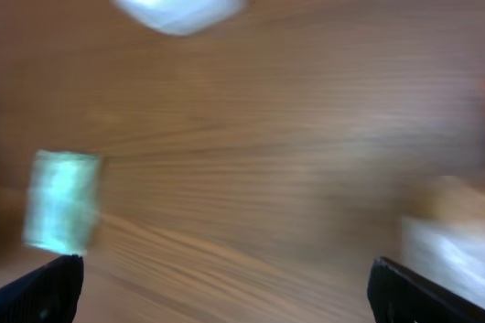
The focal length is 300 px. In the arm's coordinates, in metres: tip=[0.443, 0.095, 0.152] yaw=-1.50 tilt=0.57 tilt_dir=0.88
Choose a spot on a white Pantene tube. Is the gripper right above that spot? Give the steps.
White Pantene tube: at (177, 17)
Going straight down, the gripper lands at: (307, 199)
Error right in the image: about -0.128 m
Error up in the image: about 0.170 m
Image right, in the arm's axes = (cos(yaw), sin(yaw)) = (cos(-1.50), sin(-1.50)) = (0.071, -0.997)
Image up, in the arm's axes = (-sin(yaw), cos(yaw)) = (0.997, 0.071)
Move = error right * image right + error up * image up = -0.128 * (0.071, -0.997) + 0.170 * (0.997, 0.071) = (0.160, 0.140) m
Goal = tip + move = (0.443, 0.095) + (0.160, 0.140) = (0.603, 0.235) m
Length of the move = sqrt(0.160^2 + 0.140^2) = 0.213 m
Lined up (within 0.02 m)? 0.213 >= 0.02, so no
